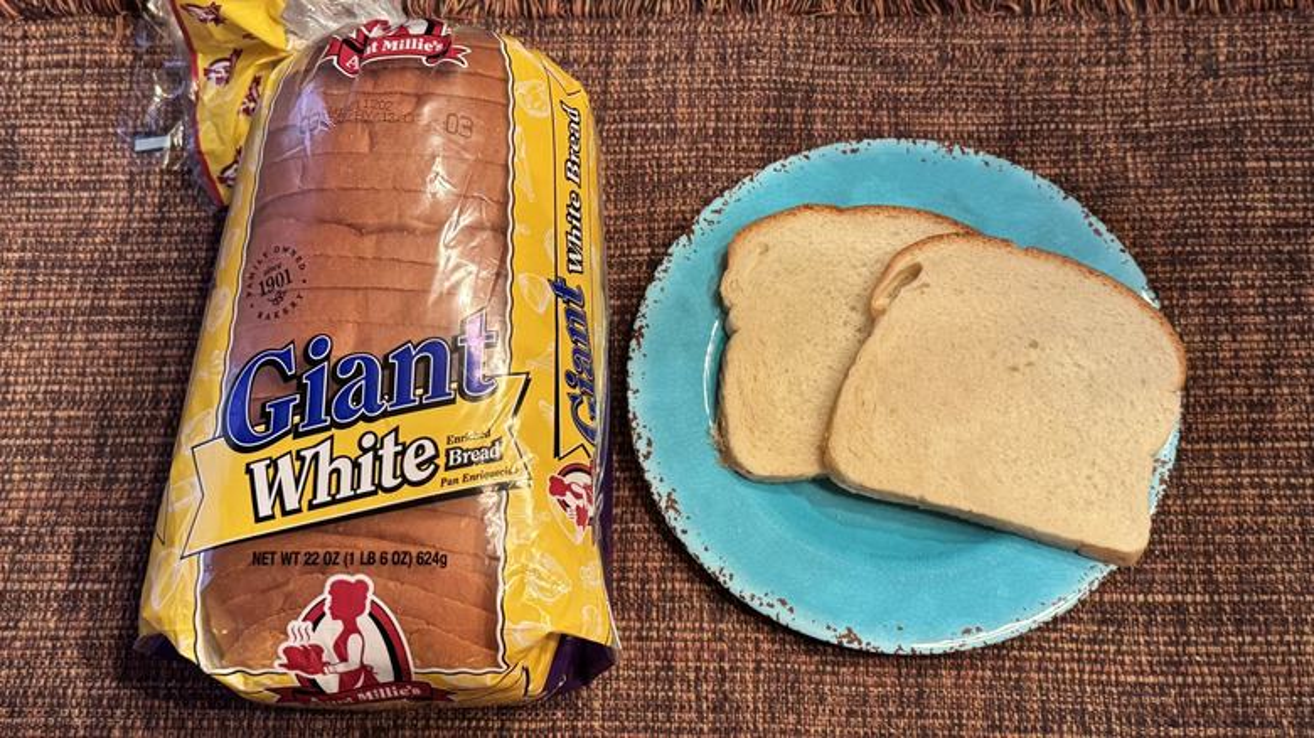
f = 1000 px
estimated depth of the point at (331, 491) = 0.341 metres
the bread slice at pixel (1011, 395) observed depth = 0.421 metres
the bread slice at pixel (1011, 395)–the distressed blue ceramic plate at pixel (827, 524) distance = 0.095 metres
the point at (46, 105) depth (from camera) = 0.499 metres
